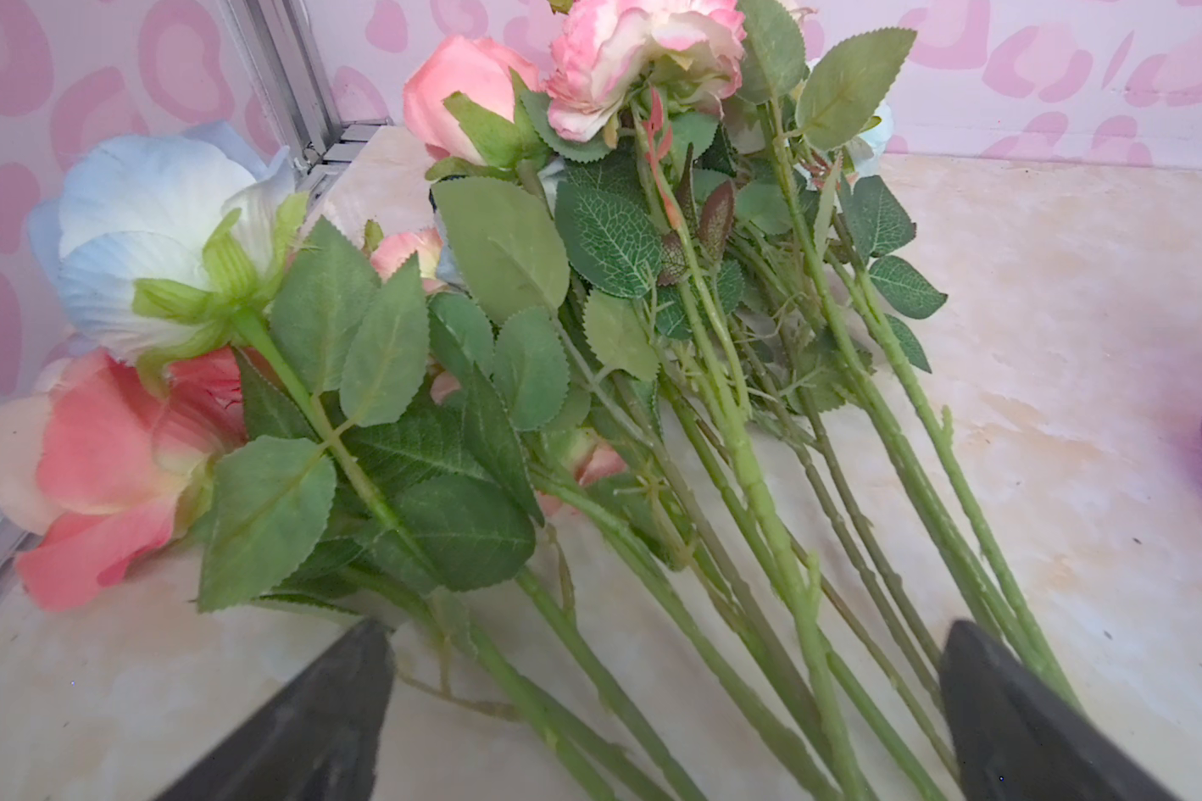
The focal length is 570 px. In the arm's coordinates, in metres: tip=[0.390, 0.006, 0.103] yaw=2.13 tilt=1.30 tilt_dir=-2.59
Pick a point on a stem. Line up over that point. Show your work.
Stem: at (610, 692)
Where the gripper would land: (649, 779)
Error right in the image ≈ -0.012 m
Error up in the image ≈ 0.017 m
Image right, in the arm's axes = (cos(yaw), sin(yaw)) = (cos(2.13), sin(2.13)) = (-0.531, 0.848)
Image up, in the arm's axes = (-sin(yaw), cos(yaw)) = (-0.848, -0.531)
Move = error right × image right + error up × image up = -0.012 × (-0.531, 0.848) + 0.017 × (-0.848, -0.531) = (-0.008, -0.019) m
Goal = tip + move = (0.390, 0.006) + (-0.008, -0.019) = (0.382, -0.013) m
Distance to move = √((-0.008)² + (-0.019)²) = 0.021 m
Lined up to begin with (within 0.02 m)? 0.021 ≥ 0.02, so no
